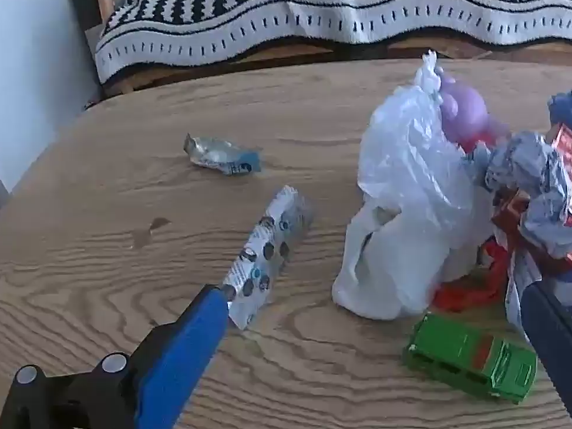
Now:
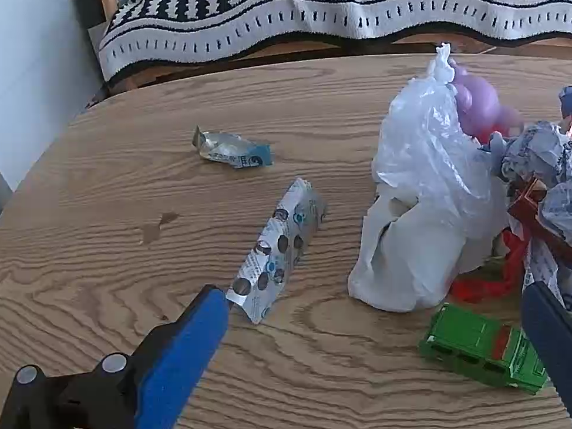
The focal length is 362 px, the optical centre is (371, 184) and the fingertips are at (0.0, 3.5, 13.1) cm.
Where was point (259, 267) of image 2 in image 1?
[244, 274]
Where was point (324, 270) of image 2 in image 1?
[309, 277]
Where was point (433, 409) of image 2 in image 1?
[415, 417]
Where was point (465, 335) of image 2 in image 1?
[448, 344]
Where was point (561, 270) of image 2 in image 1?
[545, 280]
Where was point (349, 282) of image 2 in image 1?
[333, 289]
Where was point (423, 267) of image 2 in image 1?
[406, 276]
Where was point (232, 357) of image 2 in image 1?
[219, 362]
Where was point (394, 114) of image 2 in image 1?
[376, 125]
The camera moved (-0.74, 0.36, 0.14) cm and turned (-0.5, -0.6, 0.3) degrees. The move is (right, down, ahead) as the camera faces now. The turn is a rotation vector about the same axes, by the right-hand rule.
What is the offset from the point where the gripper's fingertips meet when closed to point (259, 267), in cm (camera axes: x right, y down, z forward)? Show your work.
Same point in image 1: (244, 274)
Lens distortion: too large to triangulate
Depth ≈ 20.9 cm
Right of the camera ≈ -6.8 cm
Down from the camera ≈ 5.0 cm
Offset = (right, down, depth) - fingertips = (-6.8, 5.0, 20.9) - (0.0, 3.5, 13.1) = (-6.8, 1.5, 7.8) cm
Between the fingers? no
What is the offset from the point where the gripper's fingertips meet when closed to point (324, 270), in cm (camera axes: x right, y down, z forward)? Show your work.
Same point in image 1: (309, 277)
Lens distortion: too large to triangulate
Depth ≈ 24.0 cm
Right of the camera = (x - centre x) × depth / focal length = (324 - 371) × 24.0 / 362 = -3.1 cm
Down from the camera = (y - centre y) × depth / focal length = (270 - 184) × 24.0 / 362 = 5.7 cm
Offset = (right, down, depth) - fingertips = (-3.1, 5.7, 24.0) - (0.0, 3.5, 13.1) = (-3.1, 2.2, 10.9) cm
Between the fingers? no
